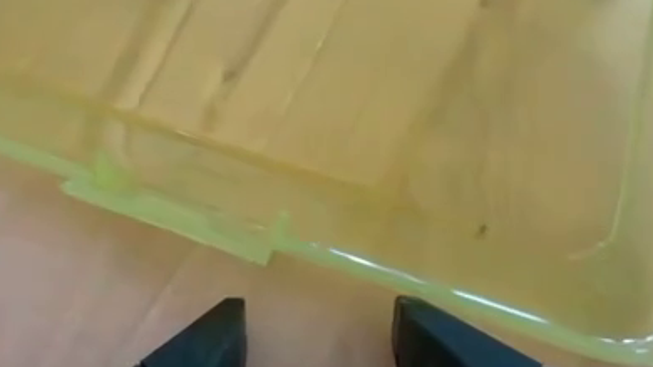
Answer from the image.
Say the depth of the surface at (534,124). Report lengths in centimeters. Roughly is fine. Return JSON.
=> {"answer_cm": 13}
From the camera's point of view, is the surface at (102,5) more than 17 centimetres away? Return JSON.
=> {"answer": false}
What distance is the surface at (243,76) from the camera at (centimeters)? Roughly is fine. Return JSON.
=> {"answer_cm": 12}
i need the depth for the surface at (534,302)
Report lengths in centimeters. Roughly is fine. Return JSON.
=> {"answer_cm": 11}
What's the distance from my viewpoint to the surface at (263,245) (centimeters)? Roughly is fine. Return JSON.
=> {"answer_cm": 10}
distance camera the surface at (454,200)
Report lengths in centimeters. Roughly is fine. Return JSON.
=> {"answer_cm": 12}
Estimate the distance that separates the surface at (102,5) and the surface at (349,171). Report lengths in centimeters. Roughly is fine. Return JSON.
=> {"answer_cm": 7}
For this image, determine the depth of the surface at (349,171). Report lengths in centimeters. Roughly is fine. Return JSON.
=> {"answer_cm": 11}
